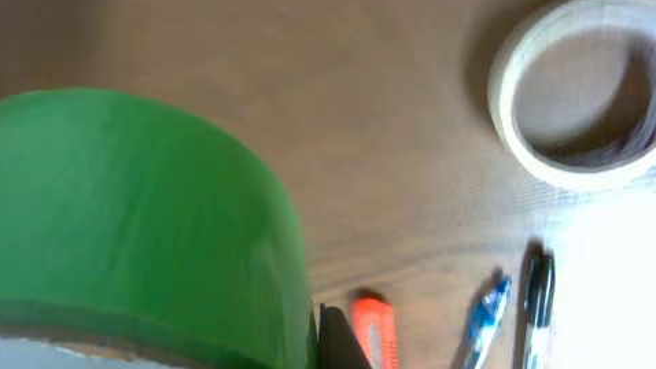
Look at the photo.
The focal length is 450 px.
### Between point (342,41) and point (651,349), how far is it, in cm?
27.2 centimetres.

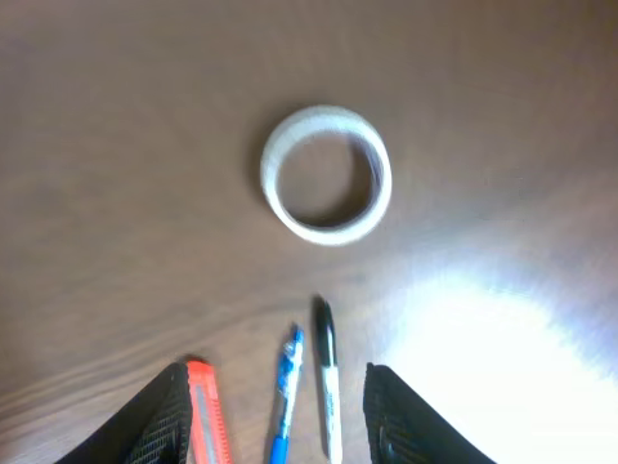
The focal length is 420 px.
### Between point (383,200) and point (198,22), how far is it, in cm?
18.8 centimetres.

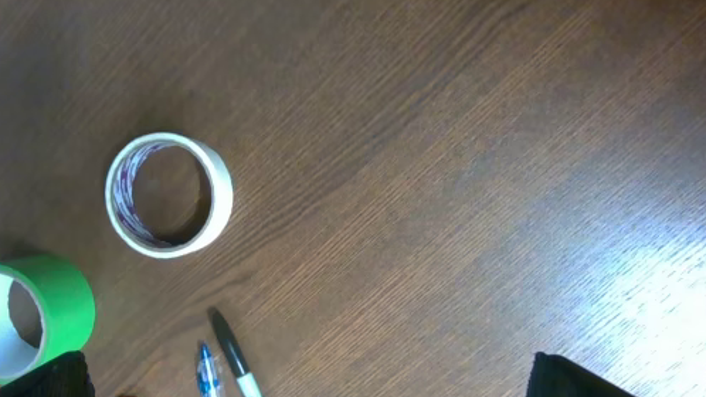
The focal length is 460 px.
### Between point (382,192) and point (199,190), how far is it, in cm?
13.8 centimetres.

